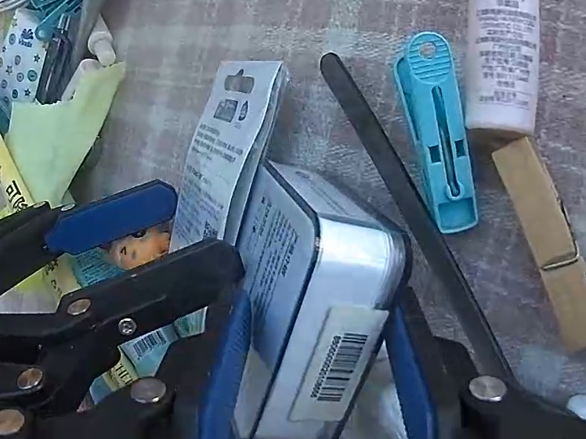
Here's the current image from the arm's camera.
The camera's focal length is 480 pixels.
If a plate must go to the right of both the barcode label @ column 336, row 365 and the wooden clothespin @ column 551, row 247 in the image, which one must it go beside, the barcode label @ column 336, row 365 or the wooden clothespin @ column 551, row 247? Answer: the wooden clothespin
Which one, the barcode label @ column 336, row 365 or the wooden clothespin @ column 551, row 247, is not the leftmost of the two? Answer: the wooden clothespin
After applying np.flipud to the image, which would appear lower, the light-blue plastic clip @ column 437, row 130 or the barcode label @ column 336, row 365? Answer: the light-blue plastic clip
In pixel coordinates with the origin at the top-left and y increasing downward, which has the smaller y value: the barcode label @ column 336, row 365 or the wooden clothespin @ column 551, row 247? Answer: the wooden clothespin
